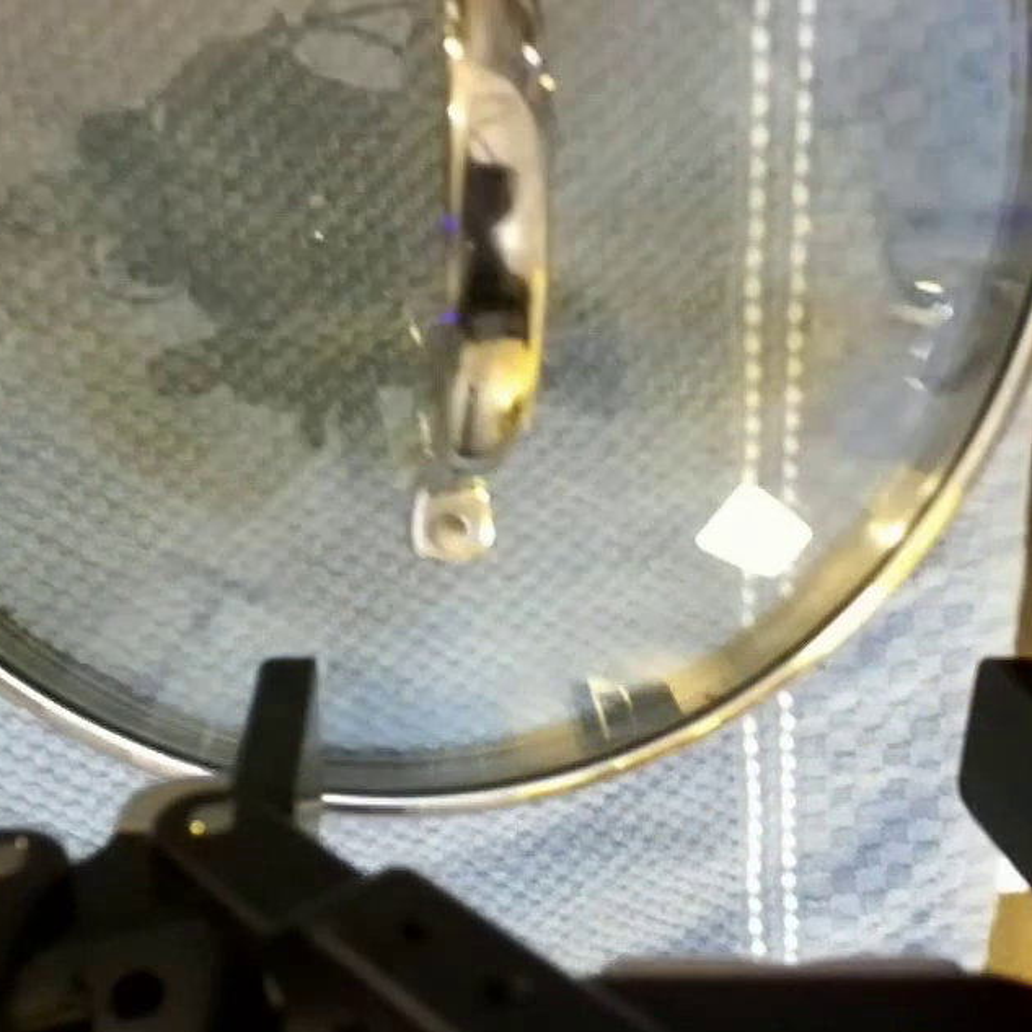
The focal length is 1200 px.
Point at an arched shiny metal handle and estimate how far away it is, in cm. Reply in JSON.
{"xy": [488, 380], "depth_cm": 17.5}
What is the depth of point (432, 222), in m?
0.226
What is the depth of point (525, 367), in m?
0.175
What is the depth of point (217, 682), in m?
0.255
